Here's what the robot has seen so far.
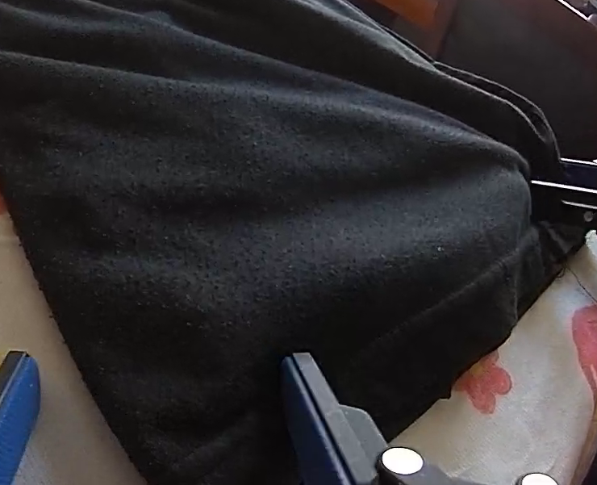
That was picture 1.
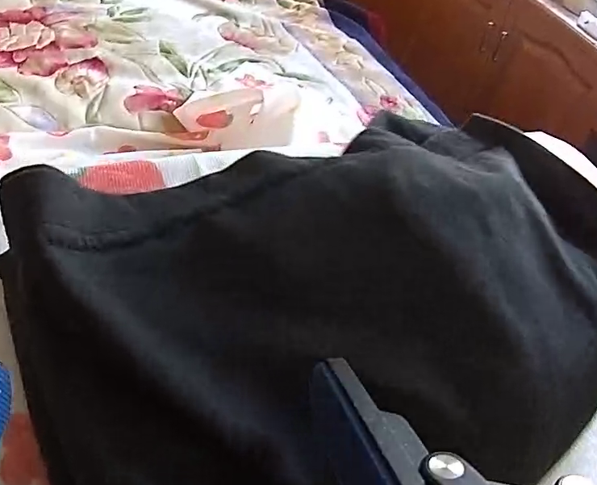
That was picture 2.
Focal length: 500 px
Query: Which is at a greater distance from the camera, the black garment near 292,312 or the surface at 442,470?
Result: the black garment near 292,312
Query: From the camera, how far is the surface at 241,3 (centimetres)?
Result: 105.0 cm
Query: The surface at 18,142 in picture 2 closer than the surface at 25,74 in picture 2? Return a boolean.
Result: true
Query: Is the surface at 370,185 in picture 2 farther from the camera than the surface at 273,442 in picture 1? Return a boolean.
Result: true
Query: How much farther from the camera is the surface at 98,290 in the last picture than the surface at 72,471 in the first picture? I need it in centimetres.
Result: 2.3 cm
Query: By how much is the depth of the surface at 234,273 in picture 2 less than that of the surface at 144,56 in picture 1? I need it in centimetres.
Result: 4.4 cm
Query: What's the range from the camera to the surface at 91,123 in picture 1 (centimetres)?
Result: 15.6 cm
